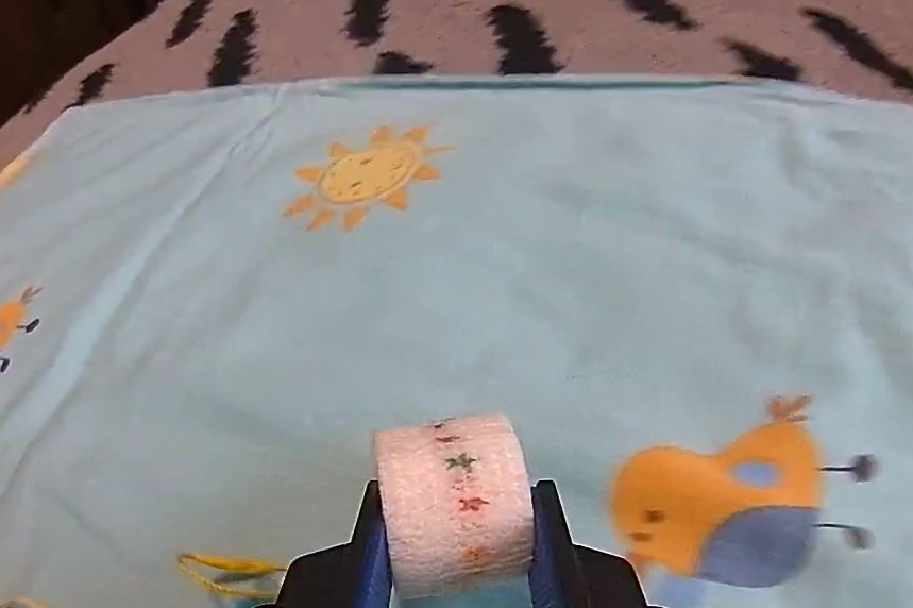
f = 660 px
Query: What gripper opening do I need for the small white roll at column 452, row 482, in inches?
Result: 1 inch
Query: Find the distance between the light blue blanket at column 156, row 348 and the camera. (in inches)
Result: 8 inches
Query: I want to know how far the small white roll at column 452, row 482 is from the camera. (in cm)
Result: 11 centimetres
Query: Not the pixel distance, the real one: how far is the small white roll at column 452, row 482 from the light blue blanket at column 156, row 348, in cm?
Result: 13 centimetres
